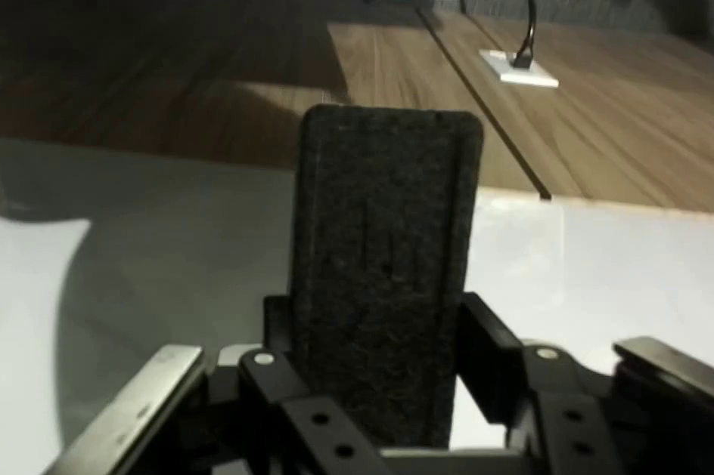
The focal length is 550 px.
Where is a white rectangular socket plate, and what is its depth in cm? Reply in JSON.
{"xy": [538, 77], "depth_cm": 81.0}
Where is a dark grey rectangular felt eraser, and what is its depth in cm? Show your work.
Location: (383, 226)
Edges: (290, 264), (464, 284)
Size in the image = sqrt((464 - 290)^2 + (284 - 264)^2) = 175 px
True size ≈ 4.9 cm
Depth = focal length * true size / size in the image = 550 * 4.9 / 175 = 15.4 cm
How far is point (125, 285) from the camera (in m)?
0.36
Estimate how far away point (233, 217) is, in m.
0.43
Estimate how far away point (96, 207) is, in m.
0.43
